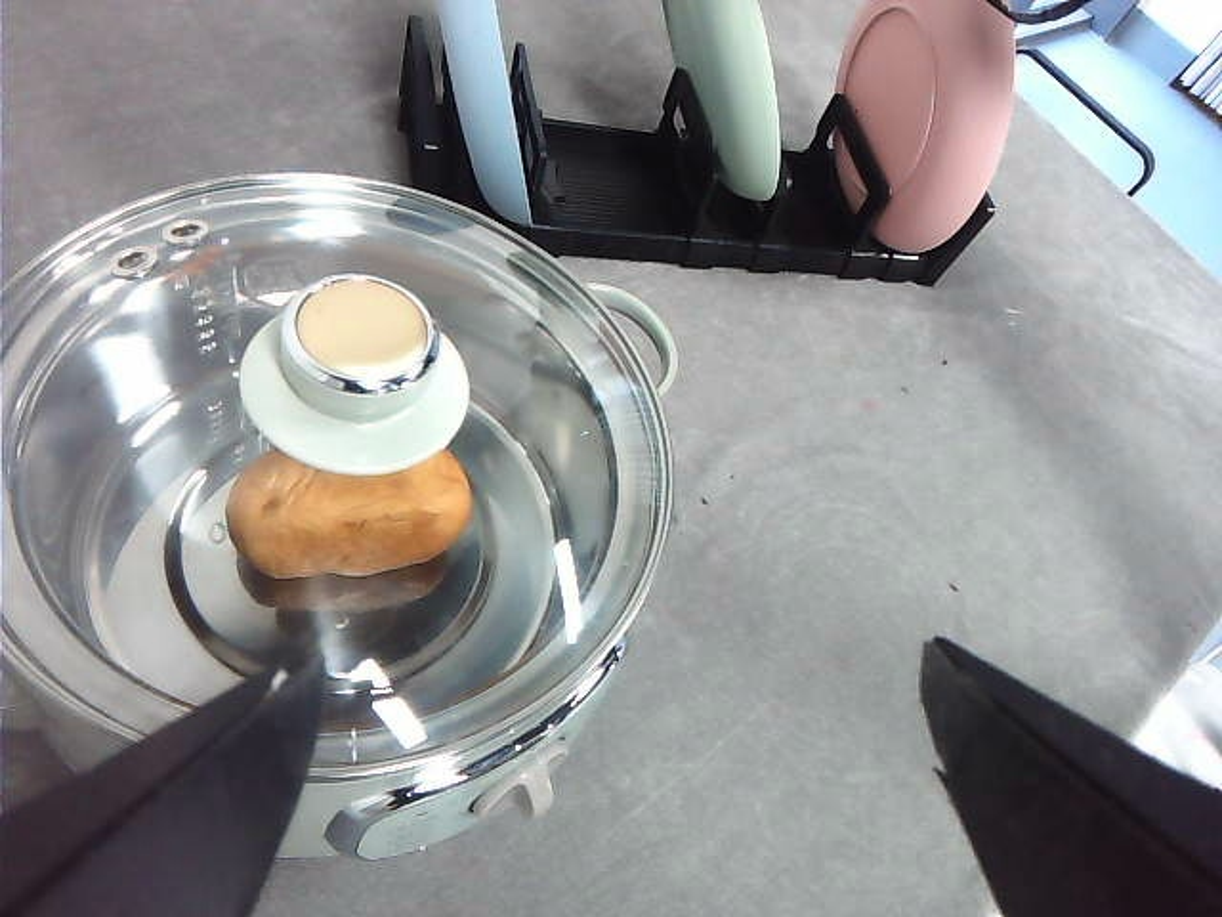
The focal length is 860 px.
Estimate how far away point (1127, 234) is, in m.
0.841
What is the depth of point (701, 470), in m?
0.530
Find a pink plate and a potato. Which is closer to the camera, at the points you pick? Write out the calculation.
Pink plate: at (927, 115), depth ≈ 55.7 cm
Potato: at (354, 514), depth ≈ 34.1 cm
Comparison: 34.1 < 55.7
Closer: potato
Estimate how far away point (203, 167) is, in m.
0.533
